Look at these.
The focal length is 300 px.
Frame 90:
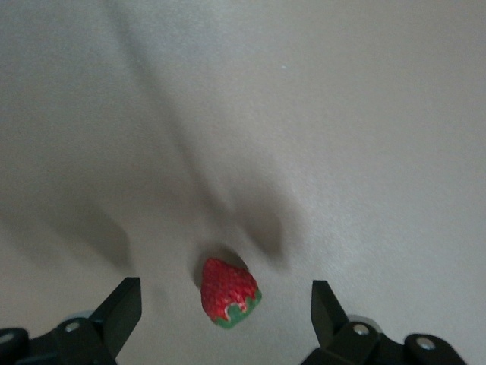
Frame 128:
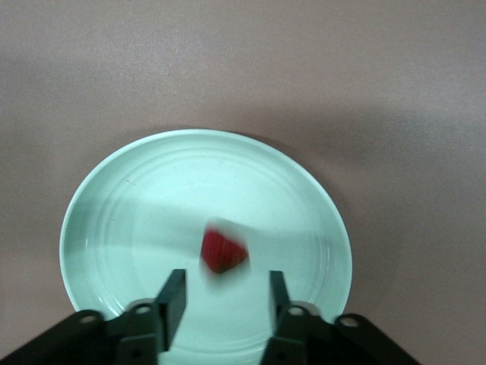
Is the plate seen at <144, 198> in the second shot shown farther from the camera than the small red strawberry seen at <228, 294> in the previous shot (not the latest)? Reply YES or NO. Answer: YES.
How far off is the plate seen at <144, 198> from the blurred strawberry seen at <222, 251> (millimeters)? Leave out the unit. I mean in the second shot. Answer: 67
